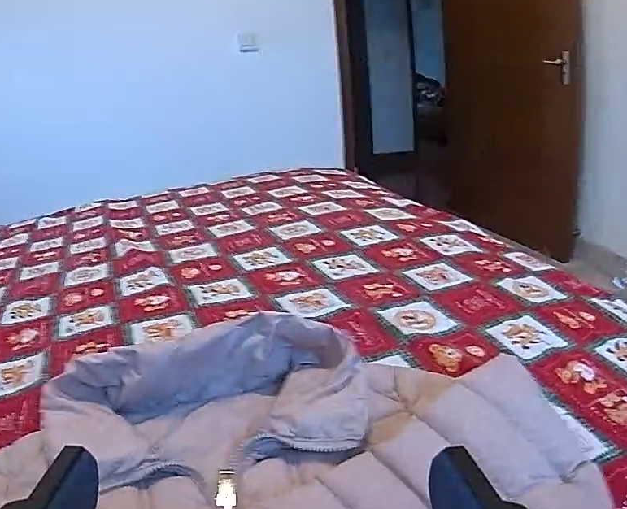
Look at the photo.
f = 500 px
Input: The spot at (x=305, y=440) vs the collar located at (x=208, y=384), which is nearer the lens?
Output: The spot at (x=305, y=440)
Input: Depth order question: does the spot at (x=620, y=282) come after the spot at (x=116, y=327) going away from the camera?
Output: Yes
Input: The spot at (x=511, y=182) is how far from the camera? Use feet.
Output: About 8.3 feet
